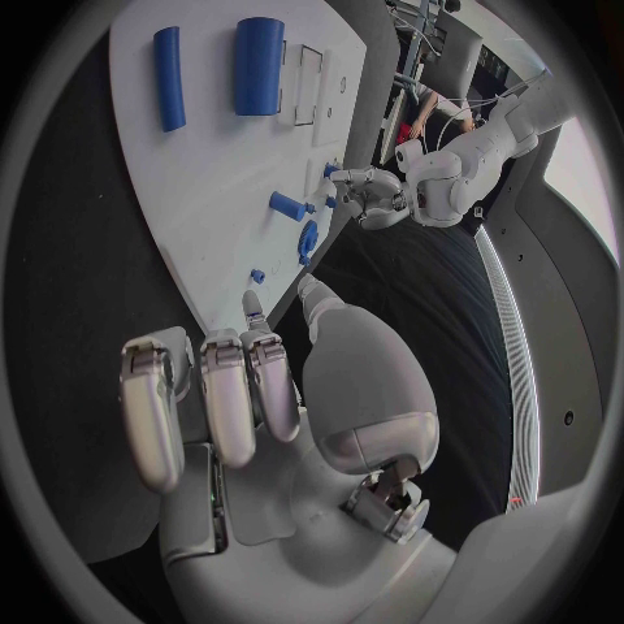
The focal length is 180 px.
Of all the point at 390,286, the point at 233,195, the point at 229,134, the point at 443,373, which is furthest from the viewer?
the point at 390,286

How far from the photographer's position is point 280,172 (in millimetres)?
173

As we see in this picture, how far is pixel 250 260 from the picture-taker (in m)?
0.188

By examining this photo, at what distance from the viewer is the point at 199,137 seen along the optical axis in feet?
0.265

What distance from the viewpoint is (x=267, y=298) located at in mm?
298

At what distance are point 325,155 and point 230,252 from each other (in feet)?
0.706

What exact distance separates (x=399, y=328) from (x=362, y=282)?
275mm

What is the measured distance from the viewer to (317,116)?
17.9 cm

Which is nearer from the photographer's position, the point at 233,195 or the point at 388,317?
the point at 233,195

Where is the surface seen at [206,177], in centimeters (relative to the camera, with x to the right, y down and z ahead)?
(-7.4, -7.9, 10.1)

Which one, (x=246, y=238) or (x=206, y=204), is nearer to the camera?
(x=206, y=204)

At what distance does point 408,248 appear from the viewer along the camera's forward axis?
1138 millimetres

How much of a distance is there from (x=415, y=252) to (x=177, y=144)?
1407mm

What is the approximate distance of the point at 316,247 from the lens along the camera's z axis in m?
0.444

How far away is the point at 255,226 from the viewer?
0.566ft

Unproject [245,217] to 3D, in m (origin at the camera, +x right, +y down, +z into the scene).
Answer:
(-0.060, -0.073, 0.153)

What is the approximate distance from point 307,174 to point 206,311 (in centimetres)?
20.7

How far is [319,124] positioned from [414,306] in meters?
0.933

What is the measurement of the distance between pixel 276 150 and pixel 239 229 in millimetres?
80

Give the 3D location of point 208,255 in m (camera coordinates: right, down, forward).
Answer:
(-0.083, -0.038, 0.131)

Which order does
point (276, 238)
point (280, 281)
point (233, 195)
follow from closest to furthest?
point (233, 195), point (276, 238), point (280, 281)

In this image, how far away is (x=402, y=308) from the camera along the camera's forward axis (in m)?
0.869

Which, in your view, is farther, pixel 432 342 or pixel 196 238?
pixel 432 342
